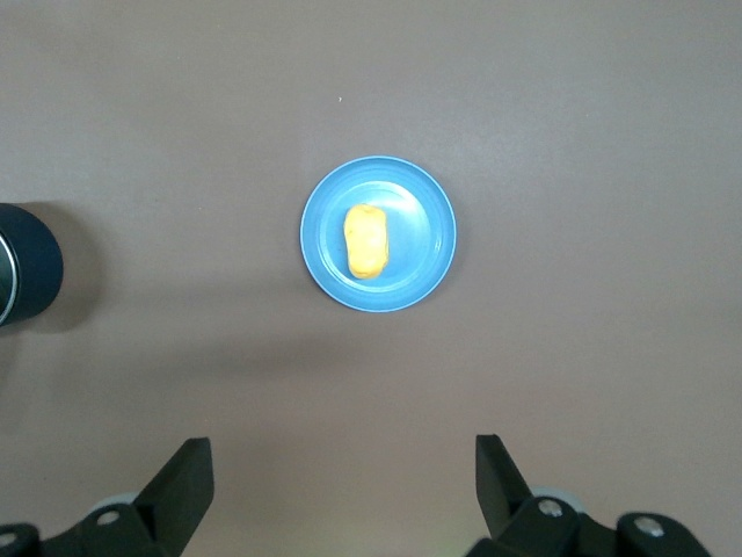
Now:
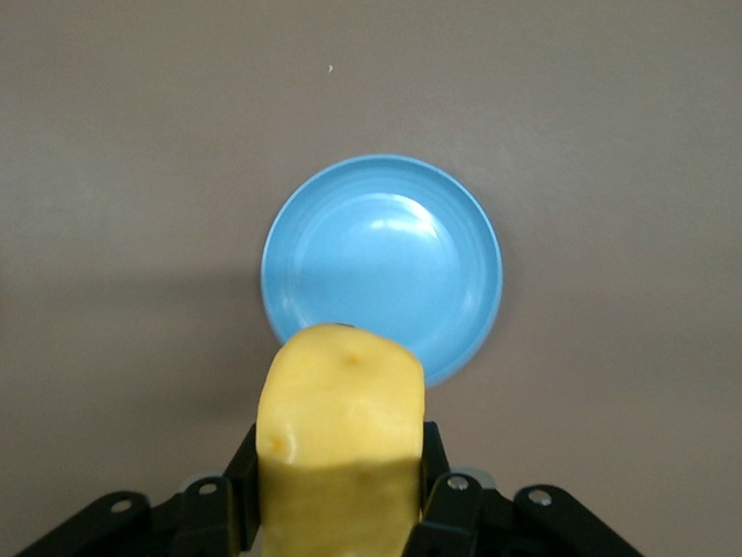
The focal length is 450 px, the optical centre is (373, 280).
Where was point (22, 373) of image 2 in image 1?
[142, 311]
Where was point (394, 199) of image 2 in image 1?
[385, 184]
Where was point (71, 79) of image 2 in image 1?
[169, 113]
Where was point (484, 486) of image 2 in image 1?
on the gripper
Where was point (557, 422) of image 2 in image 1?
[499, 329]
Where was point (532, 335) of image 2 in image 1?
[480, 271]
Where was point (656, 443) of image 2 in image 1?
[567, 341]
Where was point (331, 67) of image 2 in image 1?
[340, 98]
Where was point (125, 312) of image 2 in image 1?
[209, 267]
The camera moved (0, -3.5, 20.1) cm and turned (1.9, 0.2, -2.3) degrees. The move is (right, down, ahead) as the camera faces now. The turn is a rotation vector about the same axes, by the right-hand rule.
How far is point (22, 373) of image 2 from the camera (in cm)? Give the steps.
Match in image 1: (142, 311)
Lens distortion: small
With the camera's turn undone = (142, 311) rotated by (-1.9, -0.2, 2.3) degrees = (138, 317)
Disparity in x = 138 - 22 = 116 px
Pixels from centre = 138 - 373 = -235 px
Depth = (focal length * move right - pixels from centre * move ahead) / disparity = (450 * 0 - (-235) * 20.1) / 116 = (0 - (-4723.5)) / 116 = 4723.5 / 116 = 40.7 cm
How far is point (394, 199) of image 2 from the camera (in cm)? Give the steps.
Match in image 1: (385, 184)
Lens distortion: small
With the camera's turn undone = (385, 184) rotated by (-1.9, -0.2, 2.3) degrees = (387, 200)
Disparity in x = 387 - 394 = -7 px, too small to triangulate
Depth by eye ~ 37.7 cm
